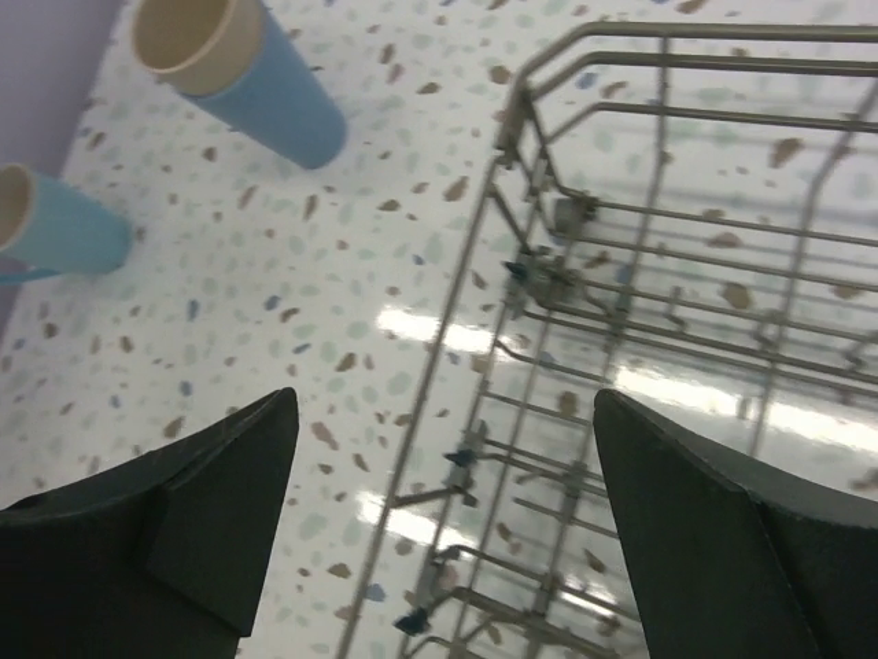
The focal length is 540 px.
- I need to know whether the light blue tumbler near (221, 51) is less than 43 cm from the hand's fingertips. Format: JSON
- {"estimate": true}
